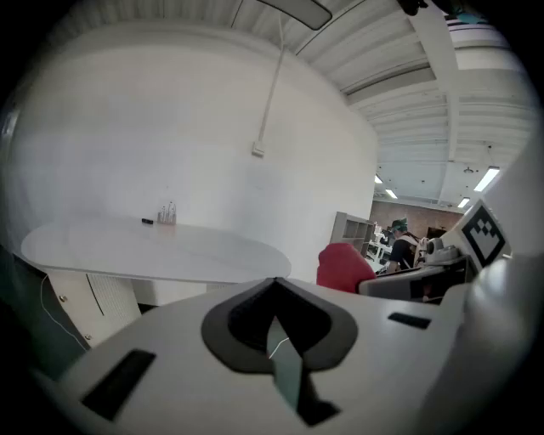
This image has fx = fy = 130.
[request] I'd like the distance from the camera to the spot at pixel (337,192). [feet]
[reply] 4.1 feet.
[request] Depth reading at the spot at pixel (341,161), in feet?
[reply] 3.9 feet.
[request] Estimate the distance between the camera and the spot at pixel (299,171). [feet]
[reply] 3.3 feet.
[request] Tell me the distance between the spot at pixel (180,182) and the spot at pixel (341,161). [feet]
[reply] 4.7 feet.
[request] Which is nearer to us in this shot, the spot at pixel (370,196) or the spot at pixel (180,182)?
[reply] The spot at pixel (180,182).
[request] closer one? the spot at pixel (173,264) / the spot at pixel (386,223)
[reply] The spot at pixel (173,264).
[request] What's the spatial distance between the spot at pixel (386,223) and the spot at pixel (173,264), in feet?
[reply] 19.1 feet.
